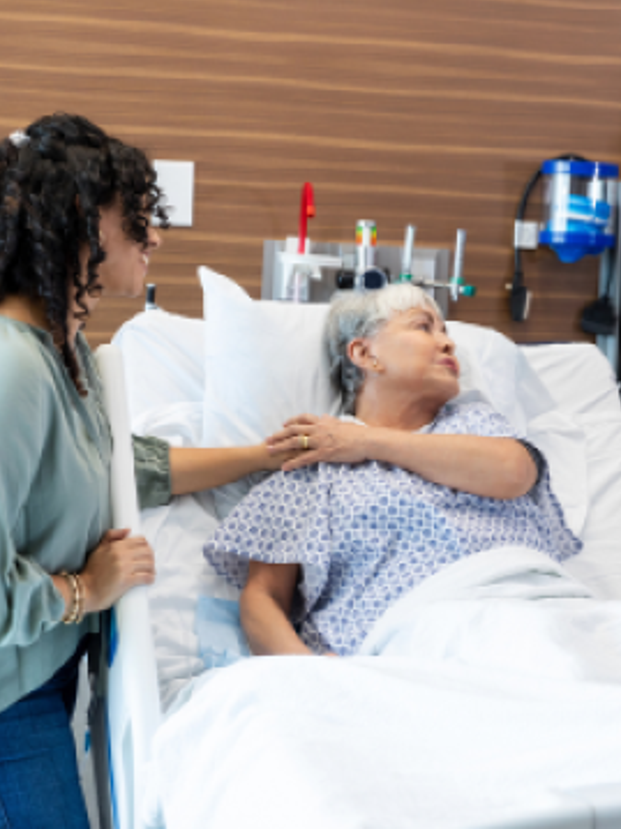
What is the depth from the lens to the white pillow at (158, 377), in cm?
229.9
